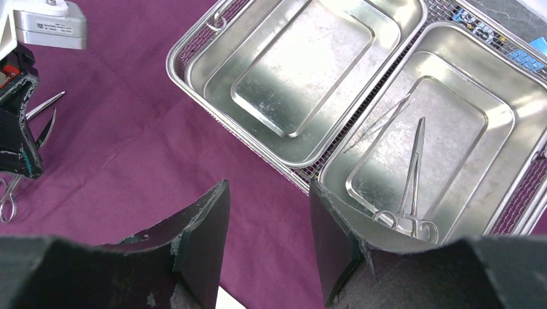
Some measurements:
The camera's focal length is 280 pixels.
(1) Where along the depth axis is the point at (x=415, y=75), counting from the camera?
Solution: 32.8 centimetres
(2) What's farther from the viewpoint: the point at (x=475, y=183) or the point at (x=539, y=161)?
Solution: the point at (x=475, y=183)
(3) Tell me the distance between the camera and the point at (x=242, y=112).
Solution: 31.2 centimetres
(4) How far from the point at (x=475, y=183) is the point at (x=415, y=75)?
Solution: 13.9 centimetres
(5) The point at (x=100, y=208) and the point at (x=355, y=284): which one is nearer to the camera?
Solution: the point at (x=355, y=284)
(6) camera to the point at (x=131, y=147) distance pls
Solution: 30.7 centimetres
